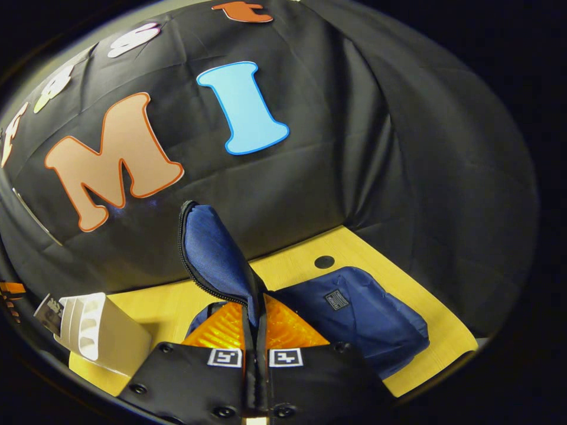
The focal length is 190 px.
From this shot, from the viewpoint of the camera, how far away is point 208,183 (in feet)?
1.385

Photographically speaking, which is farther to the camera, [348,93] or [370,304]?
[348,93]

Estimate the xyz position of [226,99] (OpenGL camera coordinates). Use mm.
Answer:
(-130, 324, -377)

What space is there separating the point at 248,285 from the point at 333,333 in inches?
8.57

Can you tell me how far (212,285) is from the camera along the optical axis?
106 millimetres

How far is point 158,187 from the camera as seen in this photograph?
1.247 feet

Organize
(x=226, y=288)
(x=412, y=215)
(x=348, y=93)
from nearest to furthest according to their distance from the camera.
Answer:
(x=226, y=288)
(x=348, y=93)
(x=412, y=215)

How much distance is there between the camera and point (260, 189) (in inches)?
18.45

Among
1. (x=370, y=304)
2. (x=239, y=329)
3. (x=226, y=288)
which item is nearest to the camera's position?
(x=239, y=329)

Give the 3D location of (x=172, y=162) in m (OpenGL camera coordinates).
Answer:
(-0.257, 0.139, -0.375)

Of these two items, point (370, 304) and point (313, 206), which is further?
point (313, 206)

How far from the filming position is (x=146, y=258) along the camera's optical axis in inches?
17.43

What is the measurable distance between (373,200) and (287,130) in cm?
37.5

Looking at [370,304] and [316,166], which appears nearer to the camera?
[370,304]

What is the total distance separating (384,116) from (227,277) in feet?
2.165

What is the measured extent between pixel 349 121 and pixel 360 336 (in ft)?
1.918

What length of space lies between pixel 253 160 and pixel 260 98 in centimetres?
19.3

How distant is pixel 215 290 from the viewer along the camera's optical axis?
0.106 metres

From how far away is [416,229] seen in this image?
1.856ft

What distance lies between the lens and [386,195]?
1.883ft

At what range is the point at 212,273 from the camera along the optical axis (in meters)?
0.106

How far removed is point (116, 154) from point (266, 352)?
20.75 inches

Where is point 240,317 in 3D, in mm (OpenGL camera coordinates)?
(-24, -73, -96)
